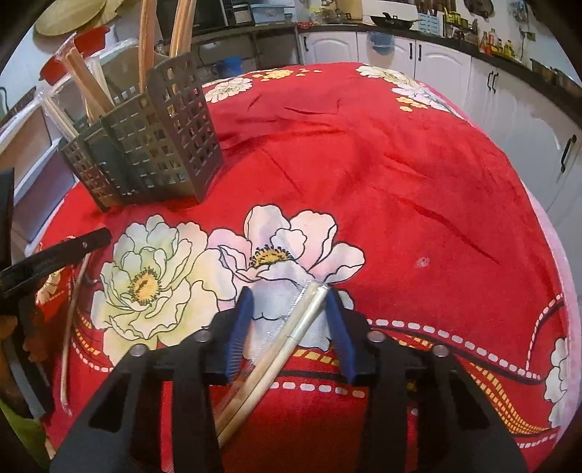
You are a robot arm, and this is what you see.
Is the gap between the camera and pixel (306, 256) smaller than 6 cm?
Answer:
no
Which object lies further away from the lens, pixel (402, 90) or pixel (207, 361)?
Answer:
pixel (402, 90)
Could you work out the distance between pixel (402, 90) and pixel (100, 245) in centimeters?
Answer:
49.4
how far apart pixel (223, 158) and pixel (306, 256)
Answer in centimeters.
Answer:
14.3
How far from the camera would you say pixel (474, 295) is in centimeters?
Answer:
9.5
Which is at less depth: pixel (390, 214) or pixel (223, 158)?
Answer:
pixel (390, 214)
how far between pixel (207, 361) and pixel (474, 295)
Answer in centimeters.
Answer:
14.3
Let me know the depth of pixel (100, 245). Answer in centimeters.
Answer:
16.3
